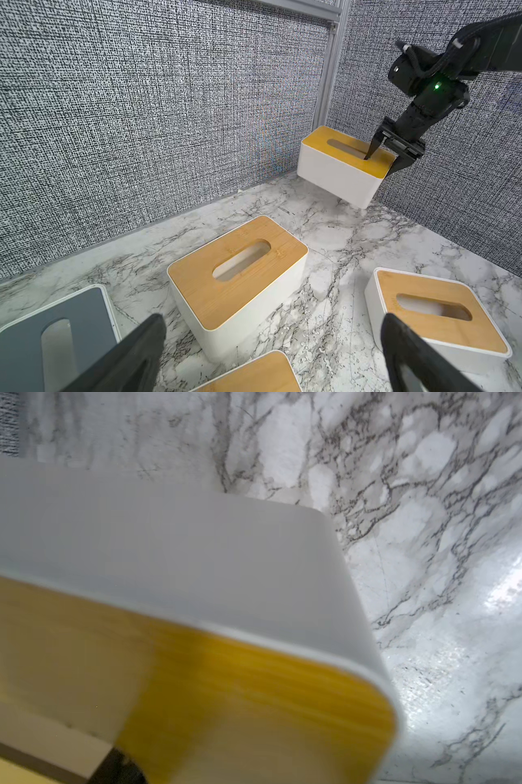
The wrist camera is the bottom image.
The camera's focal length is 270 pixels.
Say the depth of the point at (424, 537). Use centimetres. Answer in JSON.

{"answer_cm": 21.2}

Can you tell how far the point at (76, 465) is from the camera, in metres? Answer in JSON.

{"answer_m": 0.257}

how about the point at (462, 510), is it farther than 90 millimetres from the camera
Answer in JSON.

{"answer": true}

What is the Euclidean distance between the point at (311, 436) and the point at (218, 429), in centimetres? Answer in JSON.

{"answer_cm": 7.5}

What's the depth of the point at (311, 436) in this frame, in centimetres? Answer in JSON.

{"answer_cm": 20.6}

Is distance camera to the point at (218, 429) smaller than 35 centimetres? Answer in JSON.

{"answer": true}

